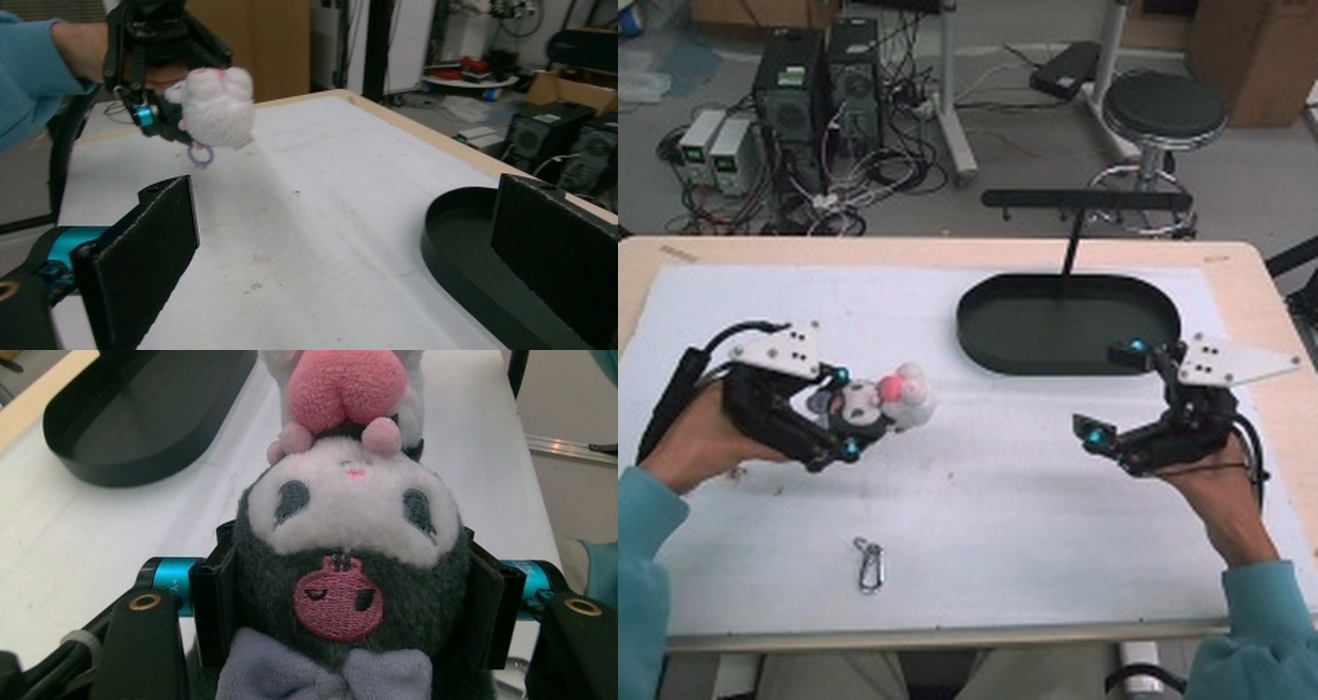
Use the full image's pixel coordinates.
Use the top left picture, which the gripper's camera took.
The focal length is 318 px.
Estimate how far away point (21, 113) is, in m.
0.322
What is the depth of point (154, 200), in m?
0.073
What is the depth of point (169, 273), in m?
0.077
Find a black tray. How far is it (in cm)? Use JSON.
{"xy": [465, 256], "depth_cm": 30.2}
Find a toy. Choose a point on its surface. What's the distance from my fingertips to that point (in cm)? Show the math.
Where the fingertips would meet: at (334, 192), depth ≈ 11.2 cm
Toy: at (218, 108), depth ≈ 20.7 cm
Forward = object depth - fingertip depth = 20.7 - 11.2 = 9.5 cm
Right of the fingertips ≈ -6.9 cm
Down from the fingertips ≈ -5.0 cm
Total distance = √(forward² + right² + down²) = √(9.5² + (-6.9)² + (-5.0)²) = 12.8 cm
